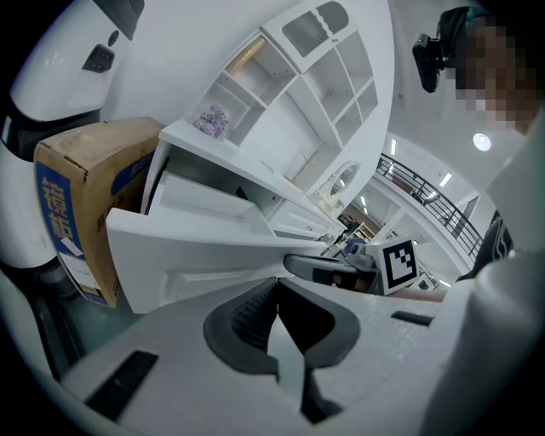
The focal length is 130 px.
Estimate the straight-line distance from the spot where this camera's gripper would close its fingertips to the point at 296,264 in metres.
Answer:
0.08

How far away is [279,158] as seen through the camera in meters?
1.00

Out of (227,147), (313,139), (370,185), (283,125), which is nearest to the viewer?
(227,147)

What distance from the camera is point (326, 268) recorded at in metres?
0.16

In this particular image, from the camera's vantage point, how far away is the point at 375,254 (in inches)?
5.62

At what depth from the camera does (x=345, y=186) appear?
1904 millimetres

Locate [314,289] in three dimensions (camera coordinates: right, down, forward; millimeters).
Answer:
(28, 51, 81)

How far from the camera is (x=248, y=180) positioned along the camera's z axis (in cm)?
62.0

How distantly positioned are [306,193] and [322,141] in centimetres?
51.5

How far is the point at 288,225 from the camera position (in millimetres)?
575

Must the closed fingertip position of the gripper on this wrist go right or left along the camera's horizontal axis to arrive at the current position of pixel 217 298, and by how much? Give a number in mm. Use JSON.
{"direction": "left", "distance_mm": 44}

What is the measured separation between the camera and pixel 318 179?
105.7cm

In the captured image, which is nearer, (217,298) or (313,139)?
(217,298)

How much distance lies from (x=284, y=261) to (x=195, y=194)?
1.062ft

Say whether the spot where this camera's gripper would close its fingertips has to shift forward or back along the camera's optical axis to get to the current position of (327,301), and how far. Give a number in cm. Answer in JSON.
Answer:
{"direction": "back", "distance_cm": 4.5}

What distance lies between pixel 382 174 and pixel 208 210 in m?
5.48

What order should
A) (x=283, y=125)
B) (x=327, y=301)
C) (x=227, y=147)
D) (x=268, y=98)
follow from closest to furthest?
(x=327, y=301), (x=227, y=147), (x=268, y=98), (x=283, y=125)

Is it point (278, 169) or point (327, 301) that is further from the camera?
point (278, 169)

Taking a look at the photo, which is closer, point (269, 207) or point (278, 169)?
point (269, 207)

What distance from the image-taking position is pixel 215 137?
1.429 feet

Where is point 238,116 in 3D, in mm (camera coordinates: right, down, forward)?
(-218, -604, 644)

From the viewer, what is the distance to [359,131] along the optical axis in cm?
88.6

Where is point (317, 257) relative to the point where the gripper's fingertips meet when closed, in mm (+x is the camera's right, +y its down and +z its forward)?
(59, 11, 81)

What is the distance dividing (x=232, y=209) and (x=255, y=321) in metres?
0.42

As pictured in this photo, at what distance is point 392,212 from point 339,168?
4023 millimetres

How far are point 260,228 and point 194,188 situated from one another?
9.72 inches

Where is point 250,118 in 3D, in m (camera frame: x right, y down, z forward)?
(-0.123, -0.512, 0.572)
